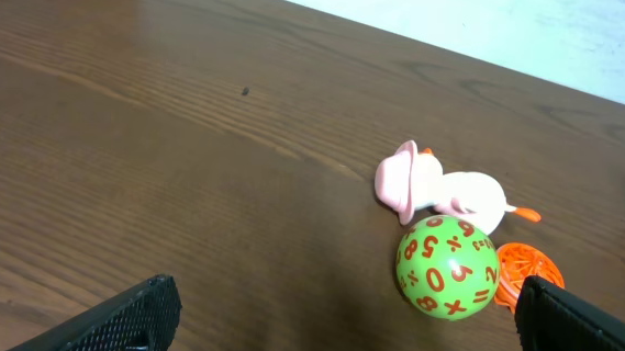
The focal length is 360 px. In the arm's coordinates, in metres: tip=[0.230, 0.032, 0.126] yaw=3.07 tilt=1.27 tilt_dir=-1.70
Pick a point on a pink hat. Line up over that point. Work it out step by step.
Pink hat: pixel (394, 172)
Going straight down, the gripper lands: below the picture
Gap right in the picture ≈ 0.063 m
Gap up in the picture ≈ 0.159 m
Picture right, in the arm's axes = (cos(yaw), sin(yaw)) = (cos(3.07), sin(3.07)) = (-0.997, 0.072)
Picture up, in the arm's axes = (-sin(yaw), cos(yaw)) = (-0.072, -0.997)
Move = gap right × picture right + gap up × picture up = 0.063 × (-0.997, 0.072) + 0.159 × (-0.072, -0.997) = (-0.074, -0.154) m
Target = tip + move = (0.230, 0.032) + (-0.074, -0.154) = (0.156, -0.122) m
Distance to move = √((-0.074)² + (-0.154)²) = 0.171 m
Already lined up (within 0.02 m)? 0.171 ≥ 0.02, so no
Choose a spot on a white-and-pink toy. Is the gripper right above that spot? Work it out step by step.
White-and-pink toy: pixel (465, 194)
Going straight down, the gripper lands: below the picture
Gap right in the picture ≈ 0.120 m
Gap up in the picture ≈ 0.146 m
Picture right, in the arm's axes = (cos(yaw), sin(yaw)) = (cos(3.07), sin(3.07)) = (-0.997, 0.072)
Picture up, in the arm's axes = (-sin(yaw), cos(yaw)) = (-0.072, -0.997)
Move = gap right × picture right + gap up × picture up = 0.120 × (-0.997, 0.072) + 0.146 × (-0.072, -0.997) = (-0.130, -0.137) m
Target = tip + move = (0.230, 0.032) + (-0.130, -0.137) = (0.100, -0.105) m
Distance to move = √((-0.130)² + (-0.137)²) = 0.189 m
Lined up (within 0.02 m)? 0.189 ≥ 0.02, so no
